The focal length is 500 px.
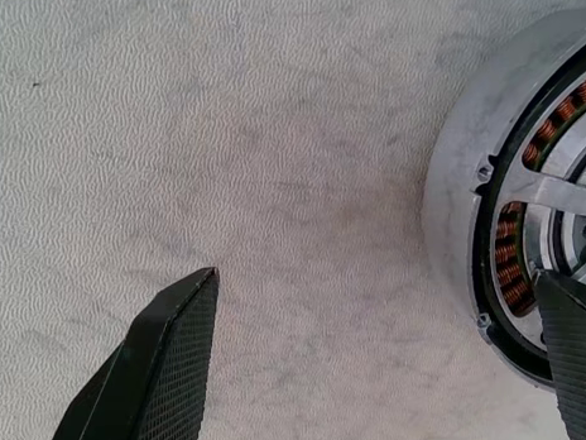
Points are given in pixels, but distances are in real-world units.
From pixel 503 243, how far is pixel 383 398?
2.54 inches

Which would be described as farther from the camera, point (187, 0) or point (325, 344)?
point (325, 344)

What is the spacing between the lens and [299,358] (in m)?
0.144

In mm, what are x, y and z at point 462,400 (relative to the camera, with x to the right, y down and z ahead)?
(54, 57, 156)

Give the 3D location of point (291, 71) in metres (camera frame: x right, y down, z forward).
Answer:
(0.000, -0.036, 0.119)

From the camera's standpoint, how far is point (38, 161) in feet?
0.384

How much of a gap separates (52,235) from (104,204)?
0.015m

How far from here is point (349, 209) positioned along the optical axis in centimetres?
13.2

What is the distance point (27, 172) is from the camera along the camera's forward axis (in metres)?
0.118

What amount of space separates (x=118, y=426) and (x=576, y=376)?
0.241 feet

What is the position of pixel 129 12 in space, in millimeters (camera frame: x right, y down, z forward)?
(-36, -46, 110)

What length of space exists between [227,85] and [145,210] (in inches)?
1.44

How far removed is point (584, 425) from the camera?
0.080 metres

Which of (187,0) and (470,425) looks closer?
(187,0)

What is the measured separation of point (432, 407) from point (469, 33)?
11.1 cm

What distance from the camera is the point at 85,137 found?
117mm

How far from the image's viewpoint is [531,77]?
103mm

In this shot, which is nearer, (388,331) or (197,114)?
(197,114)

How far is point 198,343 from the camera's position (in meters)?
0.091

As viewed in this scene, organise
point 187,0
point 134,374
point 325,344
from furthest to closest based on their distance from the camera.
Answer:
point 325,344
point 187,0
point 134,374

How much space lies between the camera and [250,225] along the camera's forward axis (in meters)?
0.130

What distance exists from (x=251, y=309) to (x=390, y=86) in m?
0.069

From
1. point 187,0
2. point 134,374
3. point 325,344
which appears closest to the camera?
point 134,374
